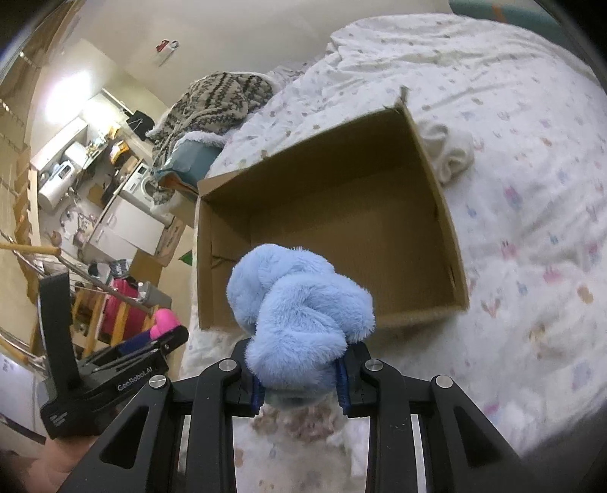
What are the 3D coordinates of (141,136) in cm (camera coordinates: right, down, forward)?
(-215.4, -170.1, 224.7)

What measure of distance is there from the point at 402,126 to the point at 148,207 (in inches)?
116.64

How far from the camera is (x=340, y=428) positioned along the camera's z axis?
19.4cm

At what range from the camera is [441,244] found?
221 millimetres

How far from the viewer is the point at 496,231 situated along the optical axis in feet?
0.65

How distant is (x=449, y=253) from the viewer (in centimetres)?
16.7

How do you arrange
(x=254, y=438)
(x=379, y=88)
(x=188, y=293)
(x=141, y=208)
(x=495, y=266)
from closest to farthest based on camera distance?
1. (x=495, y=266)
2. (x=254, y=438)
3. (x=379, y=88)
4. (x=188, y=293)
5. (x=141, y=208)

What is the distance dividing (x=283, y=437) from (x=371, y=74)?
0.93m

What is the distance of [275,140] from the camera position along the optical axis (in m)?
0.60

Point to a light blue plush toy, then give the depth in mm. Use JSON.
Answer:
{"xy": [299, 311], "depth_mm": 88}

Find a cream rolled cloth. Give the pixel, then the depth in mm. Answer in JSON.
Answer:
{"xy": [449, 152], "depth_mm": 221}

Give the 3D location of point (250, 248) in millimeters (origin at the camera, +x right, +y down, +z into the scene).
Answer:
(-82, -24, 369)

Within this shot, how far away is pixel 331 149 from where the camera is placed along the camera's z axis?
22.6 centimetres

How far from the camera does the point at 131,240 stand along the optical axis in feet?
6.91

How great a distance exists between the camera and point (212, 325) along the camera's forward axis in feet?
0.90

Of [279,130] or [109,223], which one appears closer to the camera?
[279,130]

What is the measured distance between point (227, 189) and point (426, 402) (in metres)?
0.30

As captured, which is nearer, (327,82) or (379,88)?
(379,88)

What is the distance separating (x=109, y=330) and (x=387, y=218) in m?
2.06
